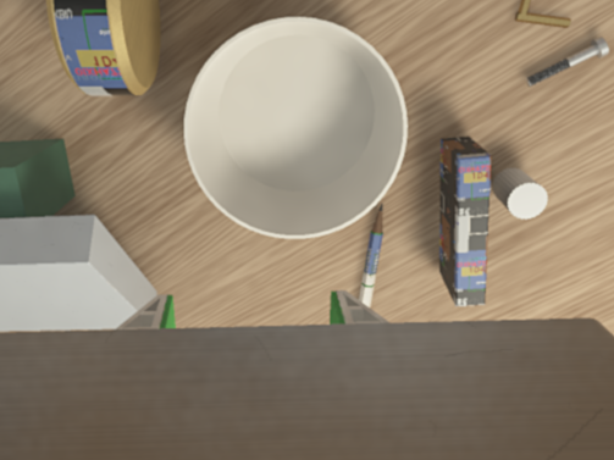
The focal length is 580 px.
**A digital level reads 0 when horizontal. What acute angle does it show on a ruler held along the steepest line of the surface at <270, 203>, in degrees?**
approximately 74 degrees

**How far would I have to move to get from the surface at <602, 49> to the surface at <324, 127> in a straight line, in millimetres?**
approximately 158 mm

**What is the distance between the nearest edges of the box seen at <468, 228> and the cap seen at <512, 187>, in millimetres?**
approximately 15 mm

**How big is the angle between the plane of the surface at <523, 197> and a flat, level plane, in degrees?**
approximately 0 degrees

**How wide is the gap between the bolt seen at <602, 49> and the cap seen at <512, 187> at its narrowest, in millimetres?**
approximately 50 mm

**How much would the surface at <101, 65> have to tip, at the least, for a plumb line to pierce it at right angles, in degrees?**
approximately 33 degrees

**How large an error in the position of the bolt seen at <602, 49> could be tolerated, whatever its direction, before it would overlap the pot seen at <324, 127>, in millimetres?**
approximately 82 mm

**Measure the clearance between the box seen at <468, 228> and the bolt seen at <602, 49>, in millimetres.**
approximately 42 mm

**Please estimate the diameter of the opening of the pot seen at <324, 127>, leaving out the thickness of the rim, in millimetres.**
approximately 113 mm

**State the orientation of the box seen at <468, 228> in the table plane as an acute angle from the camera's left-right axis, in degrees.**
approximately 85 degrees

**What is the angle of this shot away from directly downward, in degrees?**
approximately 22 degrees

